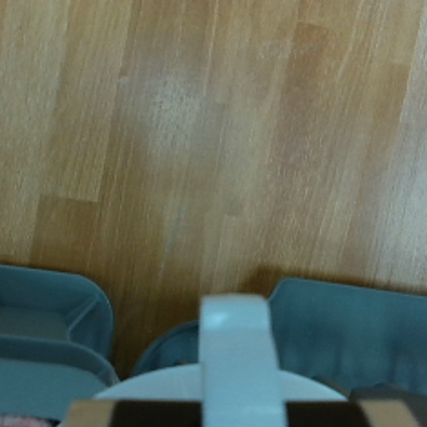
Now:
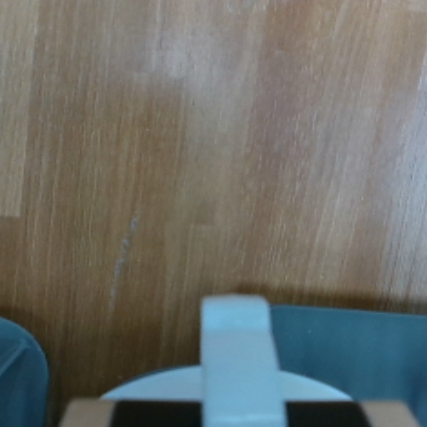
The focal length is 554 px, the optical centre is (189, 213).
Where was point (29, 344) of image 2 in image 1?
[101, 298]
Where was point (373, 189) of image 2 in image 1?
[364, 196]
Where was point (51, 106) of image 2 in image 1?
[127, 120]
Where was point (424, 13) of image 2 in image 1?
[404, 65]
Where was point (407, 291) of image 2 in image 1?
[389, 277]
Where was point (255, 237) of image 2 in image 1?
[273, 228]
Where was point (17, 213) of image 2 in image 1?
[95, 199]
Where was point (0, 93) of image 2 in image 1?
[91, 108]
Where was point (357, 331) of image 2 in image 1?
[349, 302]
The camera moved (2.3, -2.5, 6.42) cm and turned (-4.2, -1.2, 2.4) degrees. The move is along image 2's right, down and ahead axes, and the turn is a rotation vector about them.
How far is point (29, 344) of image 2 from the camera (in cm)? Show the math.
Match in image 1: (101, 298)
Lens distortion: small
Without the rotation = (101, 298) rotated by (4.2, 1.2, -2.4) degrees = (116, 260)
Shift in x = 116 − 29 = 87 px
Pixels from centre = 116 − 189 = -73 px
Depth = (focal length × move right − pixels from centre × move ahead) / shift = (554 × 2.3 − (-73) × 6.42) / 87 = (1274.2 − (-468.66)) / 87 = 1742.86 / 87 = 20.0 cm
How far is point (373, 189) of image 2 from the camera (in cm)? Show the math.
Match in image 1: (364, 196)
Lens distortion: small
Without the rotation = (364, 196) rotated by (4.2, 1.2, -2.4) degrees = (376, 147)
Shift in y = 147 − 189 = -42 px
Pixels from centre = 147 − 213 = -66 px
Depth = (focal length × move down − pixels from centre × move ahead) / shift = (554 × (-2.5) − (-66) × 6.42) / (-42) = (-1385 − (-423.72)) / (-42) = -961.28 / (-42) = 22.9 cm
